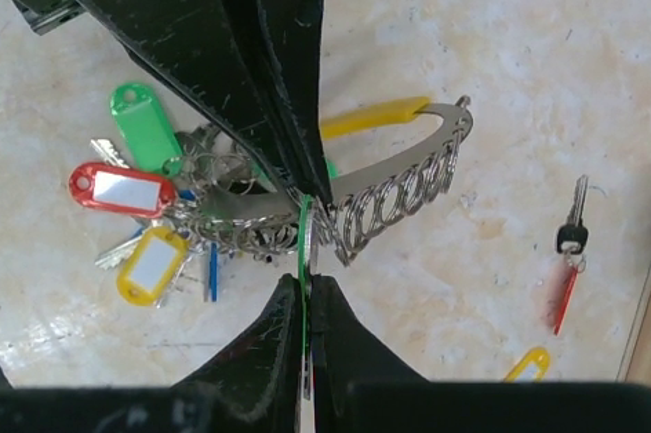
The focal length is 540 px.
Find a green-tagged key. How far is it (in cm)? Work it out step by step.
Position in the image: (138, 113)
Edge pixels: (124, 84), (168, 176)
Size in pixels = √((168 - 124)² + (176 - 84)²) = 102 px
Physical size ≈ 4.7 cm
Depth = focal length · physical size / size in pixels = 540 · 4.7 / 102 = 24.9 cm
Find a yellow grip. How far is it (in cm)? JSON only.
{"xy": [399, 111], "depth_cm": 29.6}
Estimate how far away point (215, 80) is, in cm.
12.0
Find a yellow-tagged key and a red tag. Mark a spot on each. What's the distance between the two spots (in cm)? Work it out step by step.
Yellow-tagged key: pixel (148, 272), depth ≈ 27.1 cm
Red tag: pixel (101, 186), depth ≈ 25.5 cm
Offset across the image ≈ 4.6 cm
Depth offset = 27.1 - 25.5 = 1.6 cm
Total distance = √(offset across the image² + depth offset²) = √(4.6² + 1.6²) = 4.9 cm
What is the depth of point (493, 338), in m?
0.35
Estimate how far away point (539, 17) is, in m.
0.32
